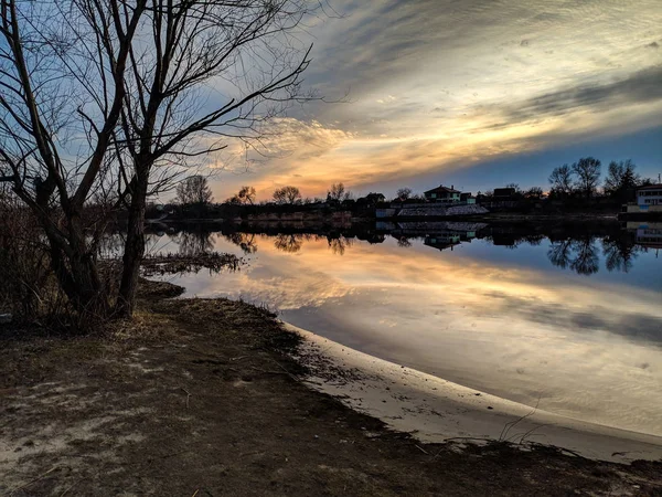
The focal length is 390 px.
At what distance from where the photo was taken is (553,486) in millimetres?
3664

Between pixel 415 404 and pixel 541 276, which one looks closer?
pixel 415 404

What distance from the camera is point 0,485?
3.07m

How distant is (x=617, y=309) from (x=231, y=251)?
2924 cm

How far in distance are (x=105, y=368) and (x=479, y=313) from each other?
35.9 ft

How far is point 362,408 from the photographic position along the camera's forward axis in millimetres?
5723

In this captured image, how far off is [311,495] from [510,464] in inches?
86.2

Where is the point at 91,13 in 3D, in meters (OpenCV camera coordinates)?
(-4.39, -4.29, 7.16)

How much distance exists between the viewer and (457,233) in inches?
2368

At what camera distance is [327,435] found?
449cm

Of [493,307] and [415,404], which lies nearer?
[415,404]

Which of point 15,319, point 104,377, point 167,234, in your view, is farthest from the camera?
point 167,234

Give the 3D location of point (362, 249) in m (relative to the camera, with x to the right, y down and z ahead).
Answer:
(3.11, 0.05, 38.75)

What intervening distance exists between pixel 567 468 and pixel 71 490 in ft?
15.1

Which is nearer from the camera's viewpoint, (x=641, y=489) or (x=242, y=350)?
(x=641, y=489)

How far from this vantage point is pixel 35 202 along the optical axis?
285 inches

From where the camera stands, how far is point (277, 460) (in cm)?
380

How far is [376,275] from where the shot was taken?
71.3ft

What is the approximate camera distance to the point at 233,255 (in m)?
30.5

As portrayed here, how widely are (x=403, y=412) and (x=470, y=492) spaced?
2.18 m

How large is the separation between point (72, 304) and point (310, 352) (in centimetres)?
469

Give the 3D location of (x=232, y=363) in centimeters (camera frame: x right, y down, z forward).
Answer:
(-173, 202, 688)

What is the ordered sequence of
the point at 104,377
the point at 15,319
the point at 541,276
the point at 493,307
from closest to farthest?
the point at 104,377
the point at 15,319
the point at 493,307
the point at 541,276
